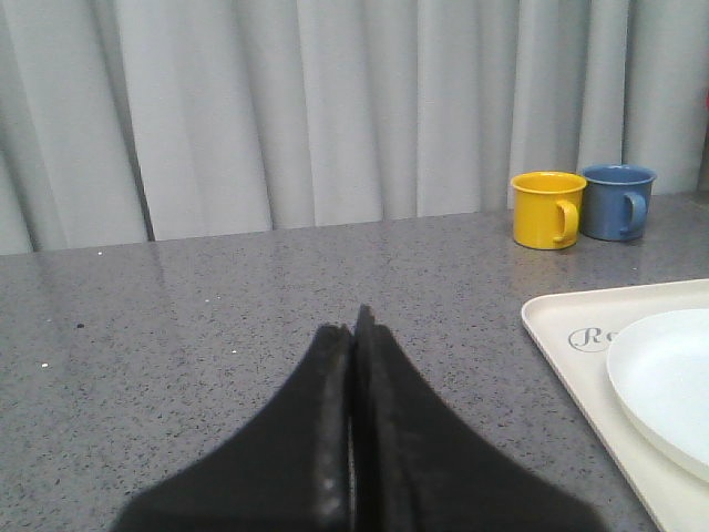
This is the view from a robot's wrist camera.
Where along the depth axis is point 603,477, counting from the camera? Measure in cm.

30 cm

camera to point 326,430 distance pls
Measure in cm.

8 cm

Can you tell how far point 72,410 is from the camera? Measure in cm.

39 cm

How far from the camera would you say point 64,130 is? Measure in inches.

25 in

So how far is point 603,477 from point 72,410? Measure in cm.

35 cm

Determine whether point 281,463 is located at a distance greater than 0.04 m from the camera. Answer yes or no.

yes

